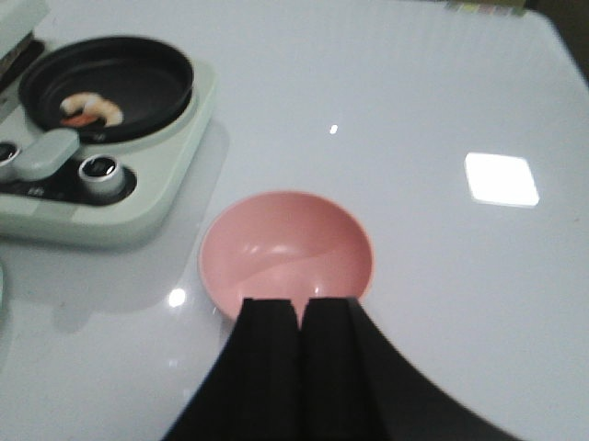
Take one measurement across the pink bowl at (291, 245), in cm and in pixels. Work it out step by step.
Physical size ≈ 13.6 cm
Edges: (200, 254), (372, 256)
Apparent size = √((372 - 200)² + (256 - 254)²) = 172 px
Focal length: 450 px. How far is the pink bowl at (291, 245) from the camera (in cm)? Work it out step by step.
Distance from the camera = focal length · physical size / apparent size = 450 · 13.6 / 172 = 35.6 cm
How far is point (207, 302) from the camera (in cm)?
37.8
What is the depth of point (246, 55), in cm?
67.7
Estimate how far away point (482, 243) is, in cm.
43.6
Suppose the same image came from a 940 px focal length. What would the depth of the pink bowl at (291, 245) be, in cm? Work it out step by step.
Distance from the camera = focal length · physical size / apparent size = 940 · 13.6 / 172 = 74.3 cm
